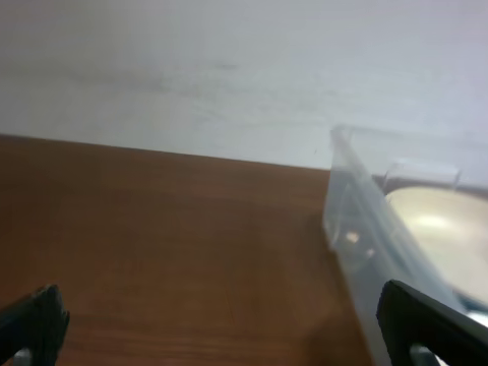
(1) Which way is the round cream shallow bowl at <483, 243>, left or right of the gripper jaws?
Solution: right
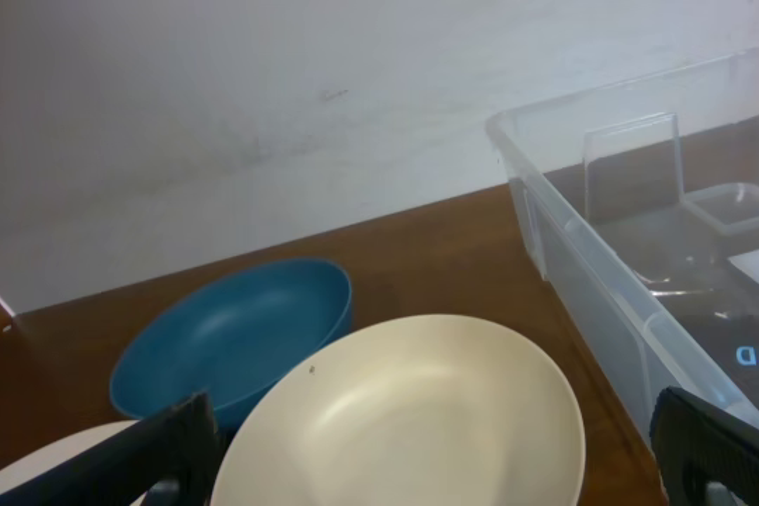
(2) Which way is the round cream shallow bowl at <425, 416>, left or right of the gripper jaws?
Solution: left
